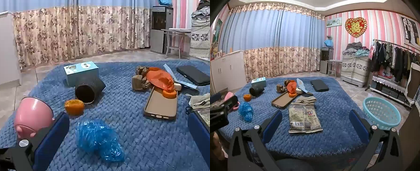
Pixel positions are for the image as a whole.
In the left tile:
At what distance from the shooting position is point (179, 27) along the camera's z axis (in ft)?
8.32

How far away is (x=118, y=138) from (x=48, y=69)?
208.7 centimetres

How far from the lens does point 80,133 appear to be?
0.751 feet

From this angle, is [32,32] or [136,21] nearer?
[32,32]

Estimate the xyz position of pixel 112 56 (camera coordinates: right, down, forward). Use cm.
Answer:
(14.0, -53.3, 266.2)

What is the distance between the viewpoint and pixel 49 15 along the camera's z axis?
79.63 inches

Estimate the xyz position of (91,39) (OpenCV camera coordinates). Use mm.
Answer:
(-258, -836, 2594)

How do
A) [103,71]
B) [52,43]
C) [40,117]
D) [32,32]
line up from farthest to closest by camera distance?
1. [52,43]
2. [32,32]
3. [103,71]
4. [40,117]

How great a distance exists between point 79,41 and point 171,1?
82.31 inches

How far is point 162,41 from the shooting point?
2.71 metres

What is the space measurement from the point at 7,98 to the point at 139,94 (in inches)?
62.47

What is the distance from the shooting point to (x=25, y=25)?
6.242 ft

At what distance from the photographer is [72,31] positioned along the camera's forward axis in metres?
2.32

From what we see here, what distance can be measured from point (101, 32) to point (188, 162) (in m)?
2.70

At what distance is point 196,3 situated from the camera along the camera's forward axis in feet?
6.63

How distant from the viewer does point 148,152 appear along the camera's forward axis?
8.76 inches

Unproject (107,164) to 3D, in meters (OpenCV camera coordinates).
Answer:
(0.000, 0.130, 0.213)

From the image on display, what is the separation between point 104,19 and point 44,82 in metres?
2.38

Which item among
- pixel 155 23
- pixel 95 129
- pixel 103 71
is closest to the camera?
pixel 95 129

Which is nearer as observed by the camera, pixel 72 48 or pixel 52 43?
pixel 52 43

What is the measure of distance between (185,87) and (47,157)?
0.44 m

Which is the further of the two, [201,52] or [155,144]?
[201,52]

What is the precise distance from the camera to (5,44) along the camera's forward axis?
1.47m
